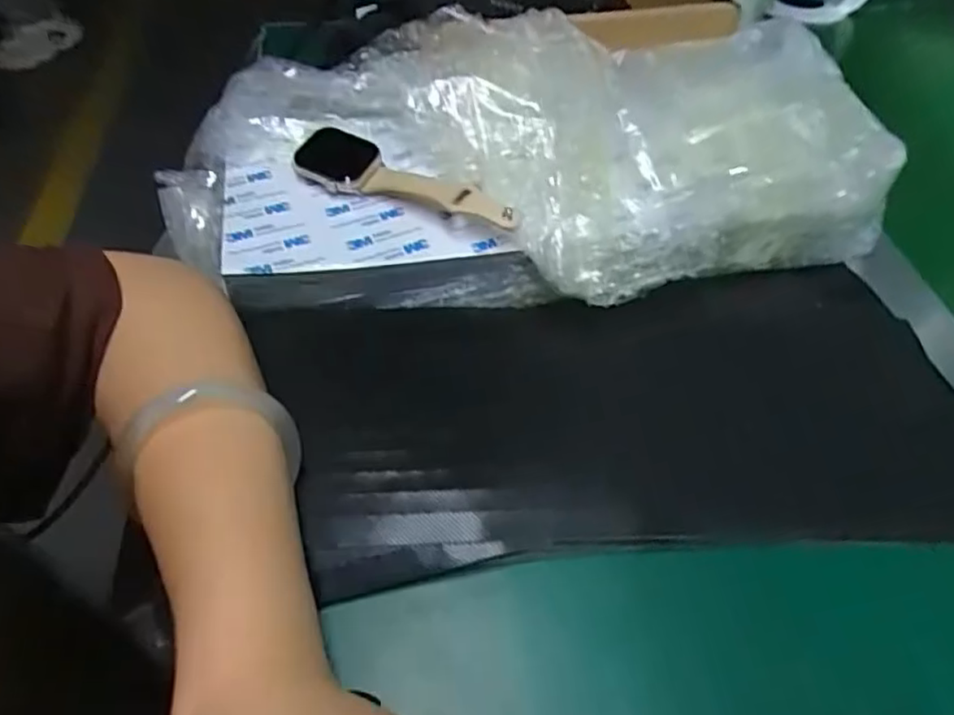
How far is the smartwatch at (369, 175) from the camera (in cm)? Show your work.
Endpoints: (299, 147), (516, 226)
Real size ≈ 11.8 cm
Size in the image = √((516 - 299)² + (226 - 147)²) = 231 px
Focal length ≈ 640 px
Distance from the camera = focal length · real size / size in the image = 640 · 11.8 / 231 = 32.7 cm
